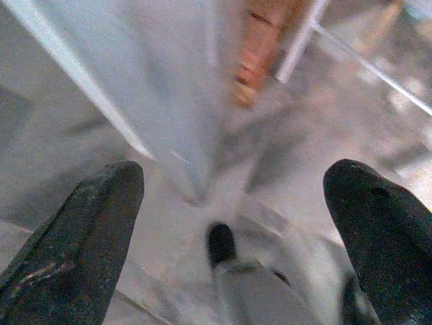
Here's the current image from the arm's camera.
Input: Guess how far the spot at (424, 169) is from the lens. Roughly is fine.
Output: ~715 mm
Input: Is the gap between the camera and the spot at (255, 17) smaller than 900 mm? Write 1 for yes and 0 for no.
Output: 1
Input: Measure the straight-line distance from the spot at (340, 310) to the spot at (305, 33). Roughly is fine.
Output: ~613 mm
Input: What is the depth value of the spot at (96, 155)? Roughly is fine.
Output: ~726 mm
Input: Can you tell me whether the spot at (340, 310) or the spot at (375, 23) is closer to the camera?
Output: the spot at (340, 310)
